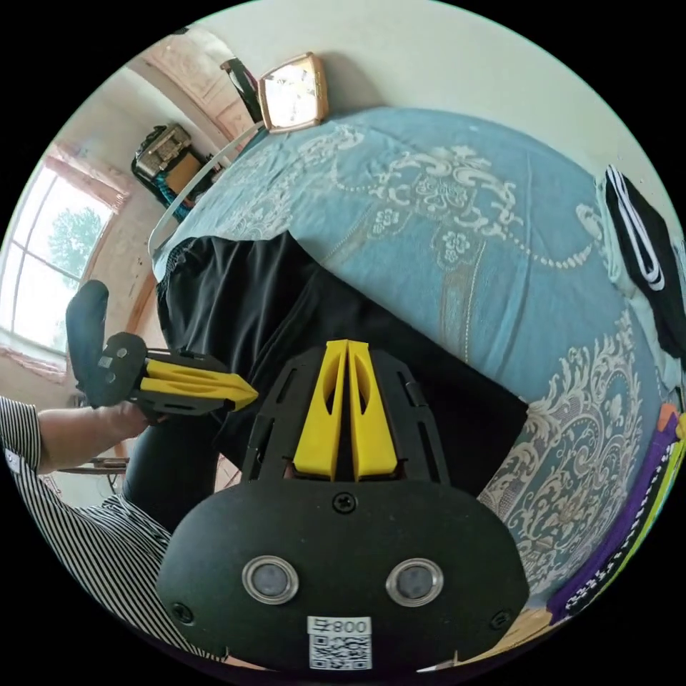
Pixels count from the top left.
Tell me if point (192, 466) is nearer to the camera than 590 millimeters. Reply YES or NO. YES
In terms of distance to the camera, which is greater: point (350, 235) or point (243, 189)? point (243, 189)
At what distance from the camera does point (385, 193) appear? ~327 millimeters
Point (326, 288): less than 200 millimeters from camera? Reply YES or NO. NO
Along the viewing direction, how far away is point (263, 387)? ~288 millimeters
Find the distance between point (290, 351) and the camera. ~291 millimeters
